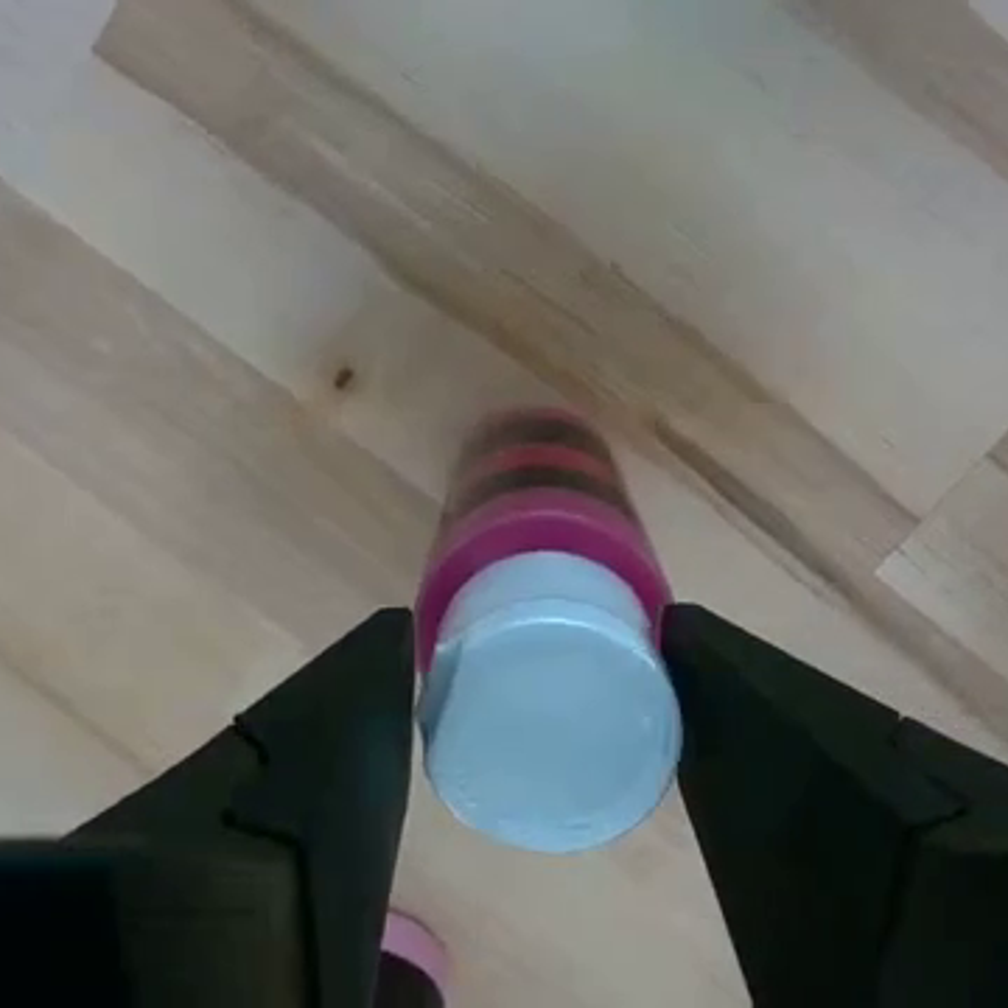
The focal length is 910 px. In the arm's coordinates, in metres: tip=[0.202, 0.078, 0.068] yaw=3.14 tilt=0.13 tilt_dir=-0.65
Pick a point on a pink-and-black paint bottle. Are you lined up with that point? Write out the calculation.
Pink-and-black paint bottle: at (544, 631)
Where the gripper would land: (558, 656)
Error right in the image: about -0.002 m
Error up in the image: about 0.011 m
Image right, in the arm's axes = (cos(yaw), sin(yaw)) = (cos(3.14), sin(3.14)) = (-1.000, 0.002)
Image up, in the arm's axes = (-sin(yaw), cos(yaw)) = (-0.002, -1.000)
Move = error right * image right + error up * image up = -0.002 * (-1.000, 0.002) + 0.011 * (-0.002, -1.000) = (0.002, -0.011) m
Target = tip + move = (0.202, 0.078) + (0.002, -0.011) = (0.204, 0.067) m
Length of the move = sqrt(0.002^2 + (-0.011)^2) = 0.011 m
Lined up (within 0.02 m)? 0.011 < 0.02, so yes
